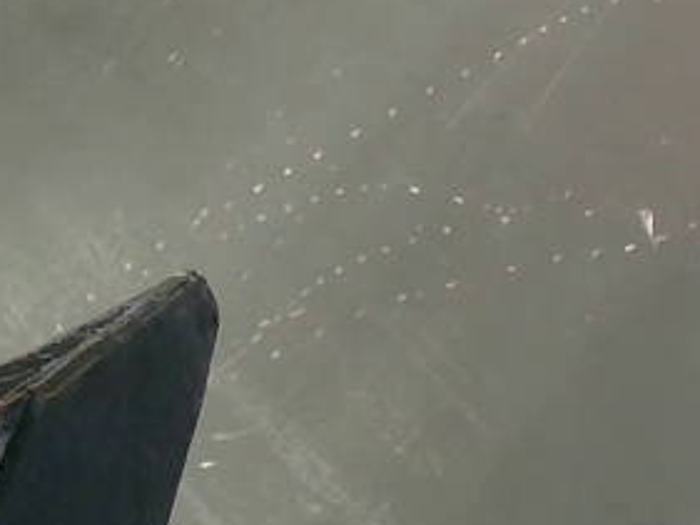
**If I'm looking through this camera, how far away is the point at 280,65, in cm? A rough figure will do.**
around 36cm

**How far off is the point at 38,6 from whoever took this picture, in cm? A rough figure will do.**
around 39cm

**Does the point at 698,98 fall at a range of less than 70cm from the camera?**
yes

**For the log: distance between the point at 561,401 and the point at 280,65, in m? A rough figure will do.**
around 0.16m

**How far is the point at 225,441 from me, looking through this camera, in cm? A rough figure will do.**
around 33cm

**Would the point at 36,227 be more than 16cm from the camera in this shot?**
yes

